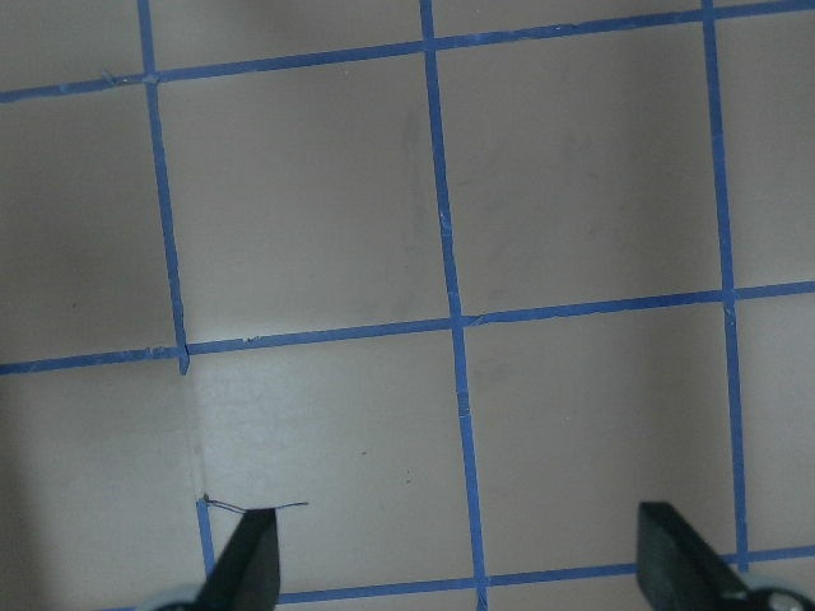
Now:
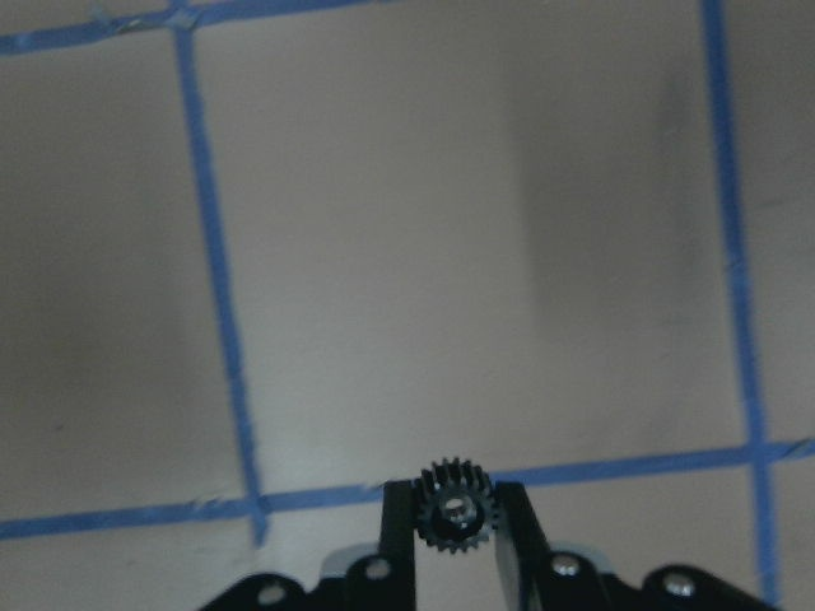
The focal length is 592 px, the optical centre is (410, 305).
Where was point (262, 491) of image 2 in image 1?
[187, 342]
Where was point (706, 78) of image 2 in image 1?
[422, 121]
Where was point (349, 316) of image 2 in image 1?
[235, 244]
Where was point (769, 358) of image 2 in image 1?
[460, 270]
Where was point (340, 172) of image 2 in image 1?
[230, 166]
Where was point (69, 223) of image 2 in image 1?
[83, 191]
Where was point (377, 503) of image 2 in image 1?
[250, 349]
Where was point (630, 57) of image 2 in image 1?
[383, 109]
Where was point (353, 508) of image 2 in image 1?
[237, 352]
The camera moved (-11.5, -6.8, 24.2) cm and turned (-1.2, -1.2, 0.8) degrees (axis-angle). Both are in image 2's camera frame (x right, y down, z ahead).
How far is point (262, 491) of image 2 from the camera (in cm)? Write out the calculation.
In image 1: (187, 342)
Lens distortion: small
With the camera's turn undone = (187, 342) rotated by (1.2, 1.2, -0.8) degrees = (202, 332)
Parallax in y = 332 - 491 = -159 px
Pixels from centre = 332 - 305 = 27 px
Depth = (focal length · move down - pixels from centre · move ahead) / parallax = (592 · (-6.8) - 27 · 24.2) / (-159) = (-4025.6 - 653.4) / (-159) = -4679 / (-159) = 29.4 cm
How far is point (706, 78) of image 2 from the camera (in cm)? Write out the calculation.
In image 1: (422, 121)
Lens distortion: small
With the camera's turn undone = (422, 121) rotated by (1.2, 1.2, -0.8) degrees = (432, 107)
Parallax in x = 432 - 706 = -274 px
Pixels from centre = 432 - 410 = 22 px
Depth = (focal length · move right - pixels from centre · move ahead) / parallax = (592 · (-11.5) - 22 · 24.2) / (-274) = (-6808 - 532.4) / (-274) = -7340.4 / (-274) = 26.8 cm
